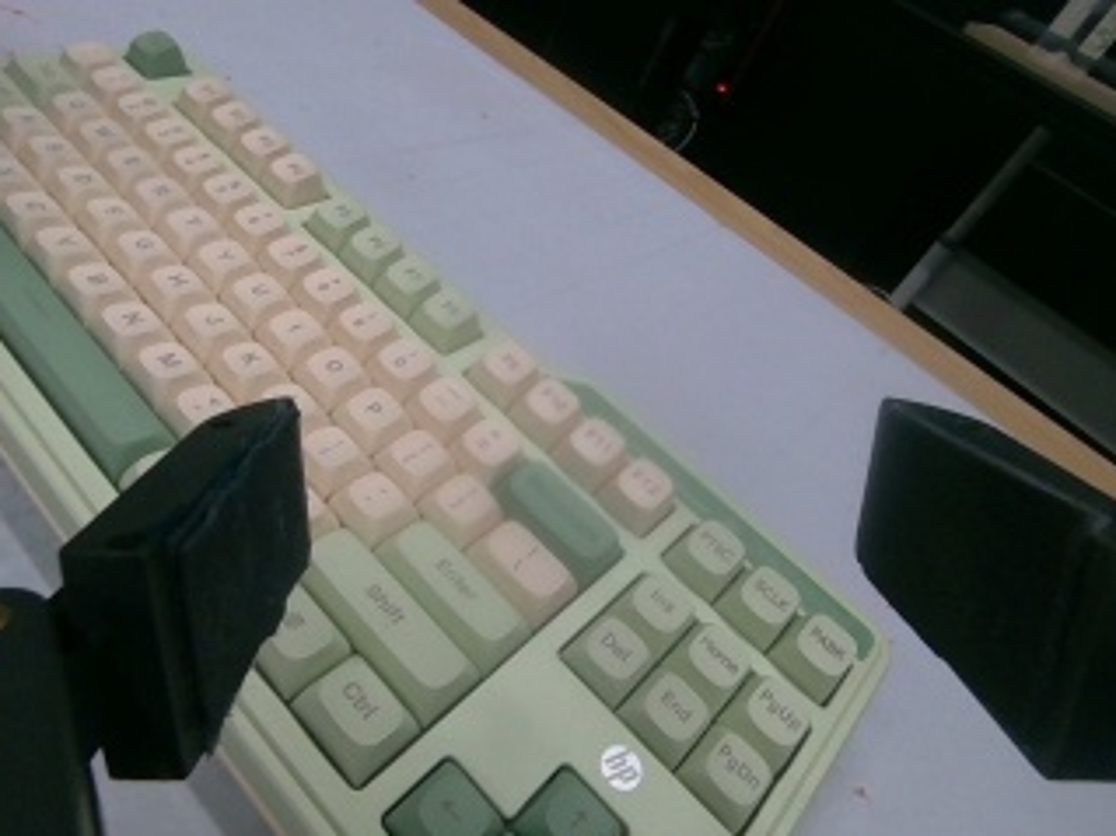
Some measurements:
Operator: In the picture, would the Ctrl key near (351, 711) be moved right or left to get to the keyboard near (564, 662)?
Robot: right
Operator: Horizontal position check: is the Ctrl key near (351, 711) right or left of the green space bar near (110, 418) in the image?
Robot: right
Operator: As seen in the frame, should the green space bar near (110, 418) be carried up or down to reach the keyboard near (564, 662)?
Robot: down
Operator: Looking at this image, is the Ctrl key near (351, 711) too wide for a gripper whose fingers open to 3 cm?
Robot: no
